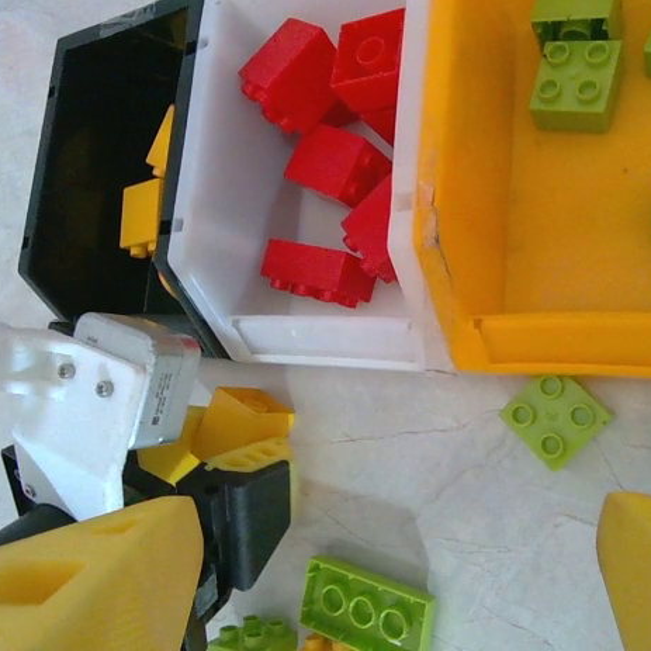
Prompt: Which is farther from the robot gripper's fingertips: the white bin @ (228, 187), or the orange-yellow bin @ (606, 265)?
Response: the white bin

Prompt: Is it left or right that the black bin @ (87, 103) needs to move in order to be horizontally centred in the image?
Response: right

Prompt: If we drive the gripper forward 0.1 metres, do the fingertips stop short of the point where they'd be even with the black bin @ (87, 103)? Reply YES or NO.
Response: YES

